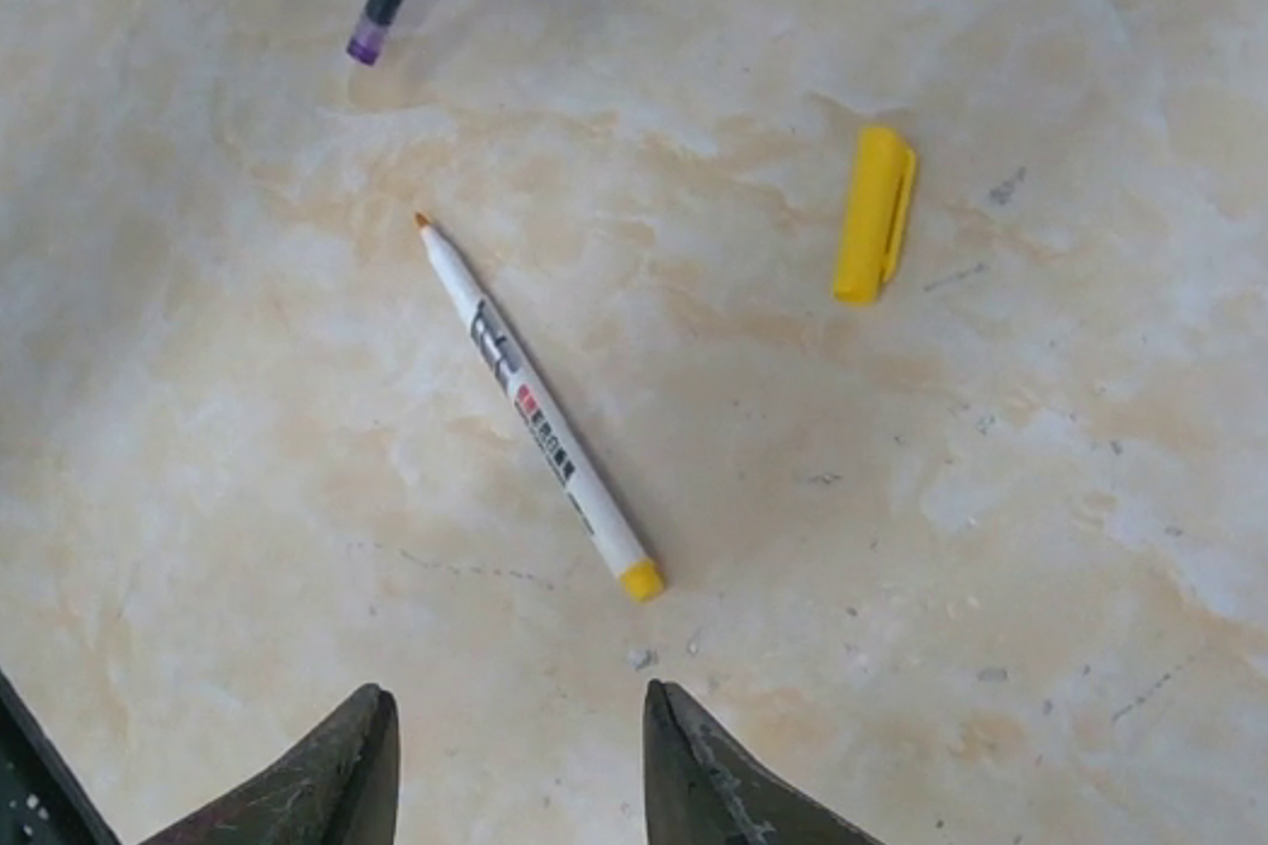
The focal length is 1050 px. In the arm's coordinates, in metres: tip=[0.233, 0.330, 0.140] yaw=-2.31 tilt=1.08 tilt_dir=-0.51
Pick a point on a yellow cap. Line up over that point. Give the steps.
Yellow cap: pixel (885, 160)
Spot straight below the gripper: (724, 719)
Error right in the picture ≈ 0.047 m
Error up in the picture ≈ 0.134 m
Picture right, in the arm's axes = (cos(yaw), sin(yaw)) = (cos(-2.31), sin(-2.31)) = (-0.674, -0.739)
Picture up, in the arm's axes = (-sin(yaw), cos(yaw)) = (0.739, -0.674)
Move = error right × picture right + error up × picture up = 0.047 × (-0.674, -0.739) + 0.134 × (0.739, -0.674) = (0.067, -0.125) m
Target = tip + move = (0.233, 0.330) + (0.067, -0.125) = (0.300, 0.205) m
Distance to move = √(0.067² + (-0.125)²) = 0.142 m
Already lined up (within 0.02 m)? 0.142 ≥ 0.02, so no
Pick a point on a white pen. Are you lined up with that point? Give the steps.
White pen: pixel (629, 563)
Spot straight below the gripper: (724, 719)
Error right in the picture ≈ -0.021 m
Error up in the picture ≈ 0.039 m
Picture right, in the arm's axes = (cos(yaw), sin(yaw)) = (cos(-2.31), sin(-2.31)) = (-0.674, -0.739)
Picture up, in the arm's axes = (-sin(yaw), cos(yaw)) = (0.739, -0.674)
Move = error right × picture right + error up × picture up = -0.021 × (-0.674, -0.739) + 0.039 × (0.739, -0.674) = (0.043, -0.011) m
Target = tip + move = (0.233, 0.330) + (0.043, -0.011) = (0.276, 0.319) m
Distance to move = √(0.043² + (-0.011)²) = 0.044 m
Lined up (within 0.02 m)? 0.044 ≥ 0.02, so no
